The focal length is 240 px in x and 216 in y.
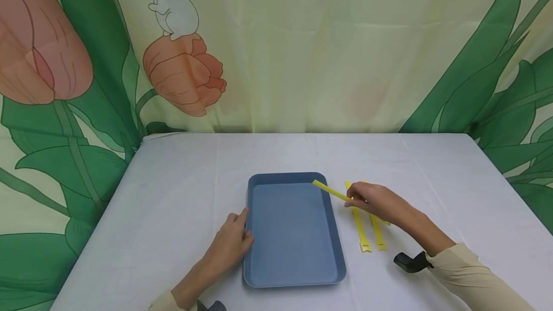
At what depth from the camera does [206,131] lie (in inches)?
30.40

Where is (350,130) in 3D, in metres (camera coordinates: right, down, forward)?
(0.247, -0.091, 0.780)

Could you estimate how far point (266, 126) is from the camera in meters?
0.742

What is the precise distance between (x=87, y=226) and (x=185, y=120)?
402 millimetres

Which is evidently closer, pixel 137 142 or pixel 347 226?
pixel 347 226

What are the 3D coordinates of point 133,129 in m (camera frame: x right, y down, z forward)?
(-0.416, -0.084, 0.702)

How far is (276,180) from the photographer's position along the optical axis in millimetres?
583

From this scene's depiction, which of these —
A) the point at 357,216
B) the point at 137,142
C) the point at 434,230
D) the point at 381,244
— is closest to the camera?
the point at 434,230

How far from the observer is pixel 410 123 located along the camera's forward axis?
75.0 centimetres

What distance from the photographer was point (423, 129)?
2.490 ft

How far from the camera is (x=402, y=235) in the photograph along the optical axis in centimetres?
49.1

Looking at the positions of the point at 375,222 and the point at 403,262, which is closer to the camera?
the point at 403,262

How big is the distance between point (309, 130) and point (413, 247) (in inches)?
17.95

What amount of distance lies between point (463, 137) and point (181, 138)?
891mm

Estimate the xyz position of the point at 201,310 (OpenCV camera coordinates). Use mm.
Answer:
(-124, 282, 380)

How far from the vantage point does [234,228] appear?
0.418 m

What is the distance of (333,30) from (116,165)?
0.640 meters

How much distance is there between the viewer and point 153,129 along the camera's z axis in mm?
777

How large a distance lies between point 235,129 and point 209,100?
12.5cm

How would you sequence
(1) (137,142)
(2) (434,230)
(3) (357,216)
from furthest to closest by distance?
1. (1) (137,142)
2. (3) (357,216)
3. (2) (434,230)

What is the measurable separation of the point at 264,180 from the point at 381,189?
269 millimetres

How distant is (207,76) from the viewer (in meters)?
0.649

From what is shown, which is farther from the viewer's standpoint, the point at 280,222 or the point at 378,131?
the point at 378,131
